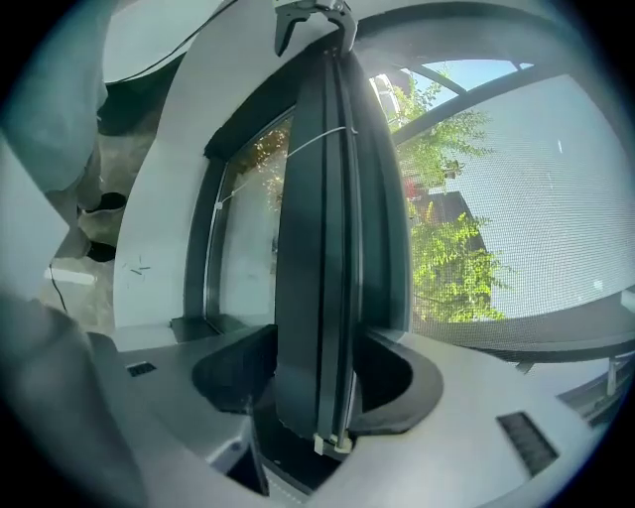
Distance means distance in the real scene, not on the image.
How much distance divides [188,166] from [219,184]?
0.173 meters

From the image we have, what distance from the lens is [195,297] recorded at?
0.488 m

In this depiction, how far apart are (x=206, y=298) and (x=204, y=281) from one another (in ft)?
0.222

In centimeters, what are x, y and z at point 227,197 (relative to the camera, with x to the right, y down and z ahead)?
(-34.5, -21.0, 51.7)

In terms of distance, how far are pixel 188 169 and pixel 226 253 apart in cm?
46.2

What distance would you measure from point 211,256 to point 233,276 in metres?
0.208

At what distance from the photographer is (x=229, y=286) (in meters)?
0.412

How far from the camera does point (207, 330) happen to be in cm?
37.4

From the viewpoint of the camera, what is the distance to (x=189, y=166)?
1.618ft

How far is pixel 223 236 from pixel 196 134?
57.4 cm

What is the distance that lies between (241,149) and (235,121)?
13.2 cm

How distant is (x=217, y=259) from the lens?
48.2 cm

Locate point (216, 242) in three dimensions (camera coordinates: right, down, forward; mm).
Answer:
(-379, -35, 511)

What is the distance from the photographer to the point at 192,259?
1.641 feet

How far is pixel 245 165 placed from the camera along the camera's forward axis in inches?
18.89

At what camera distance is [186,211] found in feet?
1.629

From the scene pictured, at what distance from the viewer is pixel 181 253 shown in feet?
1.572

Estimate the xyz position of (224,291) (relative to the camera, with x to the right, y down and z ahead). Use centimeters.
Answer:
(-29.1, 12.5, 42.7)
